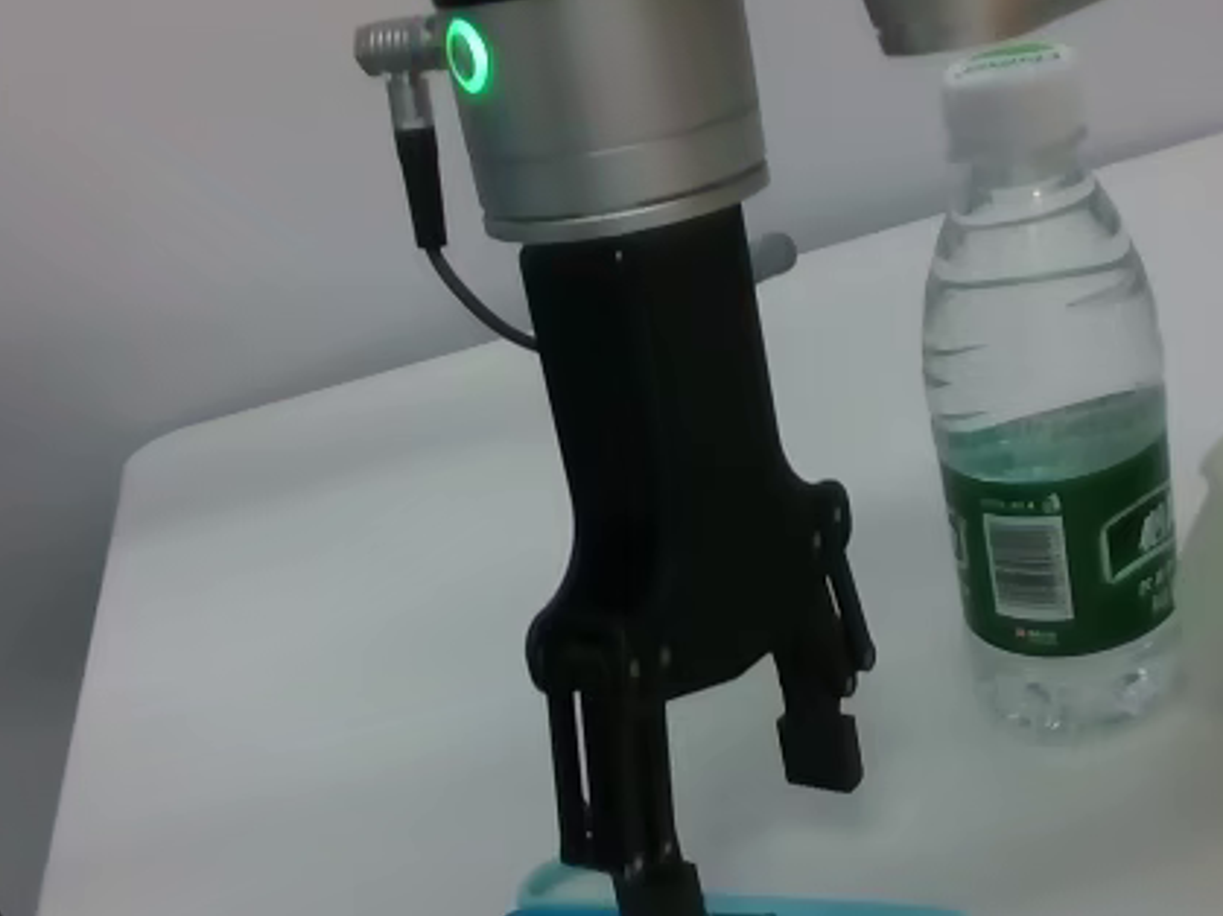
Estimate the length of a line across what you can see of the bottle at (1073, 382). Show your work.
Real size ≈ 5.8 cm
Opposite edges: (930, 406), (1163, 367)
Size in pixels = sqrt((1163 - 930)^2 + (406 - 367)^2) = 236 px
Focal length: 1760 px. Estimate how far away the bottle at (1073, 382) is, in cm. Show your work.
Depth = focal length * real size / size in pixels = 1760 * 5.8 / 236 = 43.3 cm
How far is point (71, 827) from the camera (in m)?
0.556
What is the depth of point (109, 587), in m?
0.695
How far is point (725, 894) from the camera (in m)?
0.460
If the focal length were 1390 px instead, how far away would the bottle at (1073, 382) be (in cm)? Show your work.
Depth = focal length * real size / size in pixels = 1390 * 5.8 / 236 = 34.2 cm
